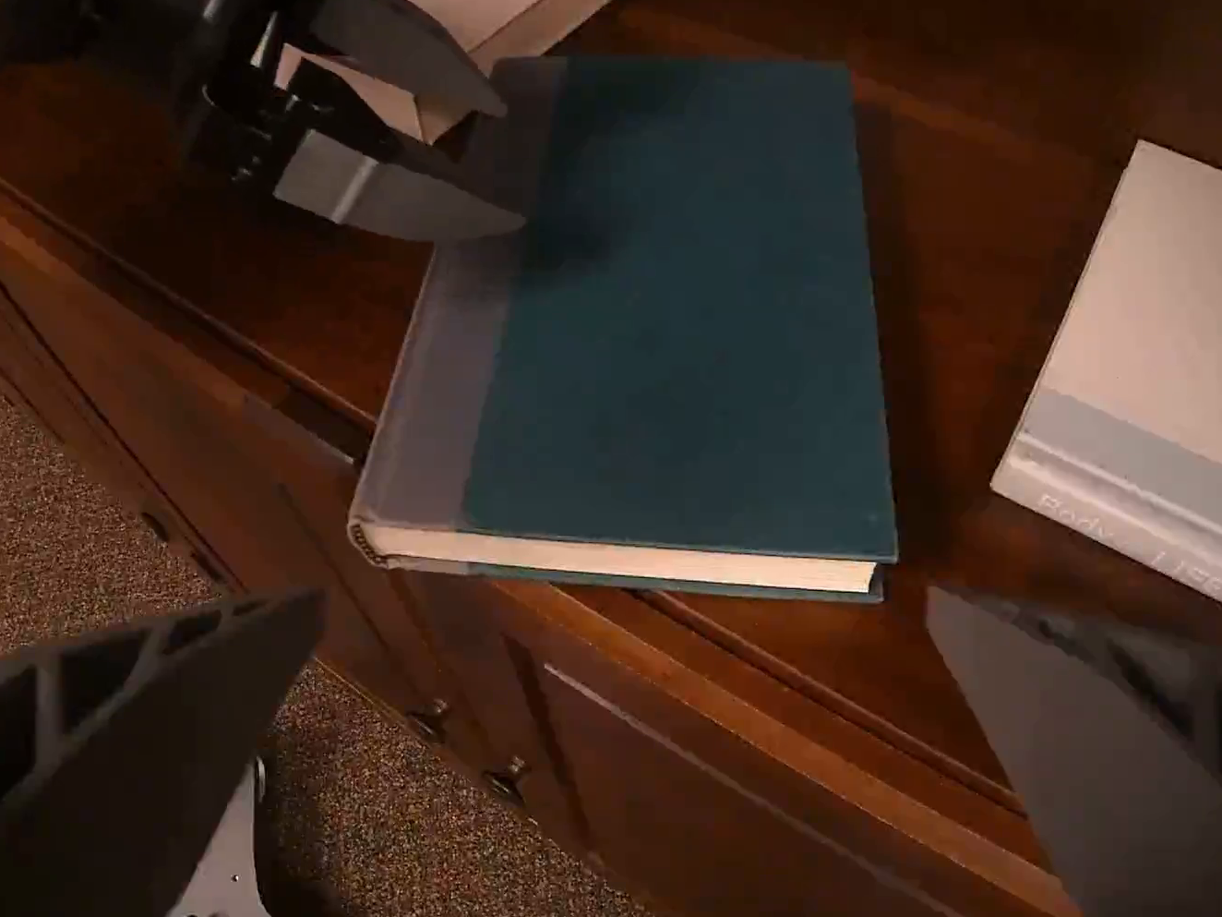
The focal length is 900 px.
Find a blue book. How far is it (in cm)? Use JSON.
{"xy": [636, 393], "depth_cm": 28.6}
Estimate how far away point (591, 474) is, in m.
0.27
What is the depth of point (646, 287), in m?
0.32
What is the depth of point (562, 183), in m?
0.35
